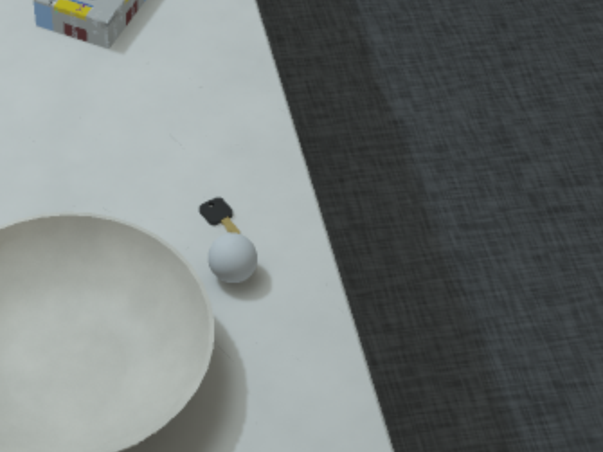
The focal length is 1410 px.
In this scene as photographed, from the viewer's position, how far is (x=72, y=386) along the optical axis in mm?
891

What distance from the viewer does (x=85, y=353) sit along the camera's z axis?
90.7 cm

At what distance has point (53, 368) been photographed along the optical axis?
89.8 cm

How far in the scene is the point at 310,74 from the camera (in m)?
2.19

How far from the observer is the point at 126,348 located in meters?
0.91

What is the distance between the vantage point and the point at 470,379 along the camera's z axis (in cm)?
184.8
